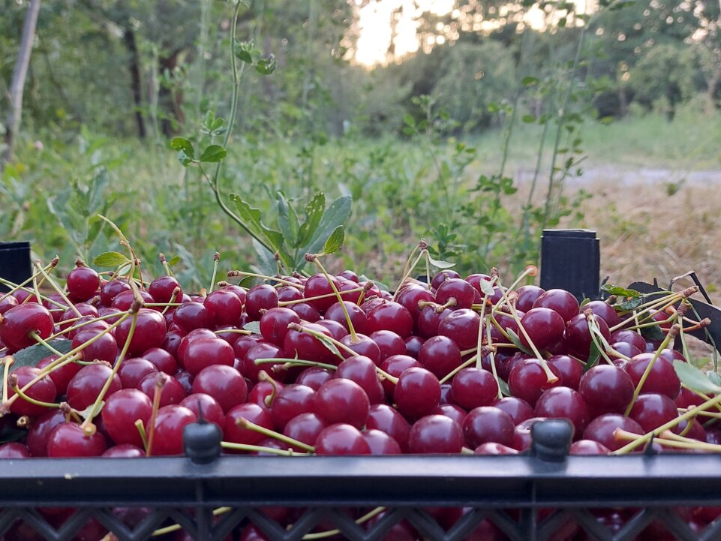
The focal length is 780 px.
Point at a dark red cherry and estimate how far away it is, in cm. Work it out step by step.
Position in the image: (608, 428)
Opposite edges: (583, 432), (641, 427)
Span in pixels = √((641 - 583)² + (432 - 427)²) = 58 px
Physical span ≈ 1.9 cm
Distance from the camera = focal length · physical span / span in pixels = 780 · 1.9 / 58 = 25.6 cm
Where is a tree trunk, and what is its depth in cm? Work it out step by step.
Position in the image: (135, 79)
Opposite edges: (128, 25), (142, 139)
Span in pixels = √((142 - 128)² + (139 - 25)²) = 115 px
Physical span ≈ 62.0 cm
Distance from the camera = focal length · physical span / span in pixels = 780 · 62.0 / 115 = 420.5 cm
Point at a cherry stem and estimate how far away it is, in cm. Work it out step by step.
Position in the image: (111, 376)
Opposite edges: (85, 432), (137, 295)
Span in pixels = √((137 - 85)² + (432 - 295)²) = 147 px
Physical span ≈ 4.9 cm
Distance from the camera = focal length · physical span / span in pixels = 780 · 4.9 / 147 = 26.0 cm
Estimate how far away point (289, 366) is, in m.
0.30
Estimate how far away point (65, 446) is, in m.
0.26
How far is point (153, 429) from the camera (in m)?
0.25
